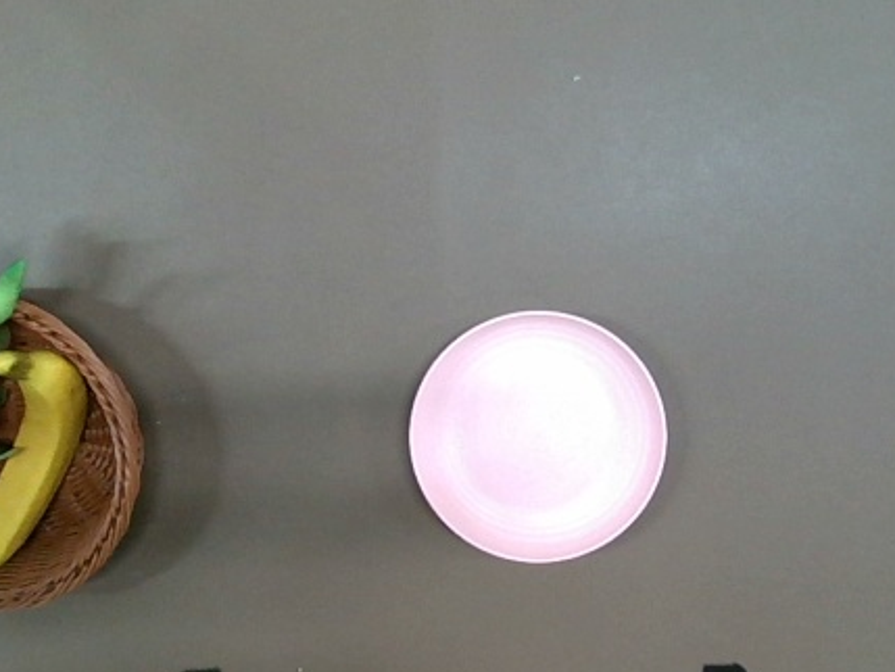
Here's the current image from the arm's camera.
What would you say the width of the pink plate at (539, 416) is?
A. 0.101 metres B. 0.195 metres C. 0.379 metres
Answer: B
